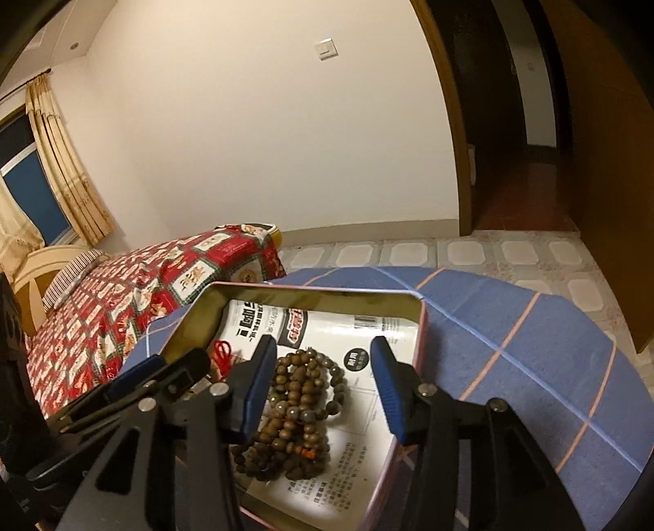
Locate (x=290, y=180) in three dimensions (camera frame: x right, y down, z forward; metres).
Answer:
(-0.161, -0.546, 1.304)

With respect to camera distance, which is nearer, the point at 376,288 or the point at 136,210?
the point at 376,288

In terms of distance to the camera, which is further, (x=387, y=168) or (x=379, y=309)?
(x=387, y=168)

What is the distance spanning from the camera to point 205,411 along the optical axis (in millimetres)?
63

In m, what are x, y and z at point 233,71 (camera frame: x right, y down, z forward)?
(-0.448, -1.081, 0.911)

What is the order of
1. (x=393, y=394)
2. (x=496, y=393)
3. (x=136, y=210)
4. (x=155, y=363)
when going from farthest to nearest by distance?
(x=136, y=210), (x=155, y=363), (x=496, y=393), (x=393, y=394)

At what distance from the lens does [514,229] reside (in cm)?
104.7

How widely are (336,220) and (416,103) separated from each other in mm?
783

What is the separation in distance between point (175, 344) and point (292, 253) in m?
1.394

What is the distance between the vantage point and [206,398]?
0.069 metres

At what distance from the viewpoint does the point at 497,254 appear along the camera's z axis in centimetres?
97.4

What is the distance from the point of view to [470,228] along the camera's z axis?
1.137 meters

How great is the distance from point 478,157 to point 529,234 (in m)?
1.283

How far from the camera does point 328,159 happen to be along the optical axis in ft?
3.781

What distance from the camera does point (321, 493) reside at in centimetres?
10.8

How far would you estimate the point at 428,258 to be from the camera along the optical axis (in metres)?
1.134

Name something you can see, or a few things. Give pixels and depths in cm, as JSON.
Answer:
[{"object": "tiled floor", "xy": [469, 253], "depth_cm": 105.2}]

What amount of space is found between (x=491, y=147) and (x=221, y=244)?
269.6 centimetres
